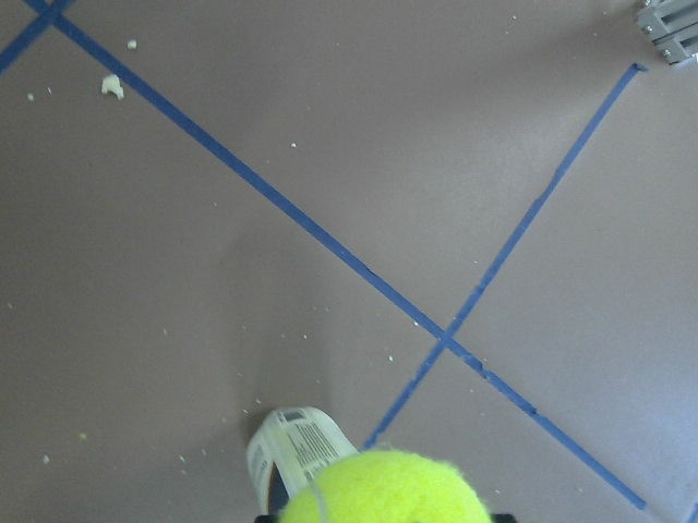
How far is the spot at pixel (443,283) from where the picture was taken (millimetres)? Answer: 446
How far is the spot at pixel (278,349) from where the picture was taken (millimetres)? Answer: 402
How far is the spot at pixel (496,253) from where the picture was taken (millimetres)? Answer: 462
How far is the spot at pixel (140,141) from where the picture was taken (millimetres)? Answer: 365
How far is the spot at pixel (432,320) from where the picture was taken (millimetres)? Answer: 444
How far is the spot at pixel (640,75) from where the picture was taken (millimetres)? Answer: 507
